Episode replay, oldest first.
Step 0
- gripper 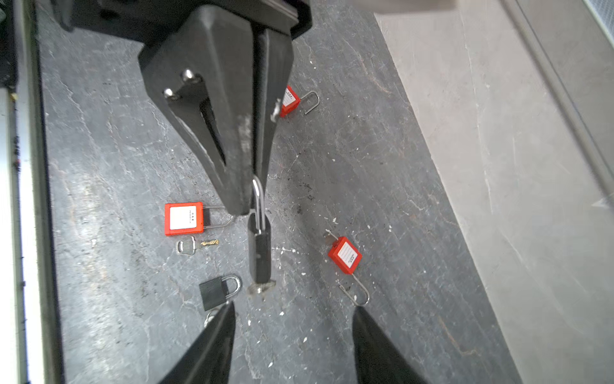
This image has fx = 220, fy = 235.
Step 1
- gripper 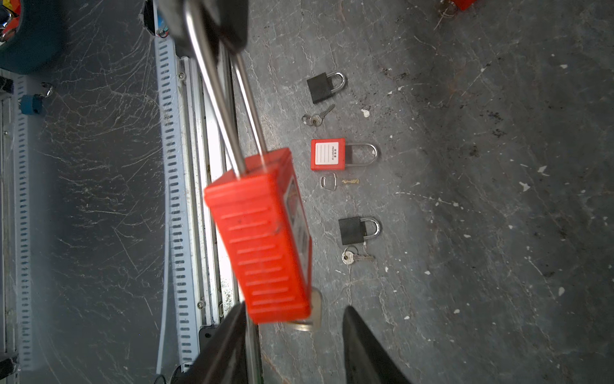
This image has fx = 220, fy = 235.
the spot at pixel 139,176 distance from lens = 0.38 meters.
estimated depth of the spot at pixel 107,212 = 0.39 meters.
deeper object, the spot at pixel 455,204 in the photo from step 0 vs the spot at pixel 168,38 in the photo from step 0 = The spot at pixel 455,204 in the photo from step 0.
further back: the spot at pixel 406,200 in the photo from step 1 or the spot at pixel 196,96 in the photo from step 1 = The spot at pixel 196,96 in the photo from step 1.
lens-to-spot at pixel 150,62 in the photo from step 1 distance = 0.38 meters.
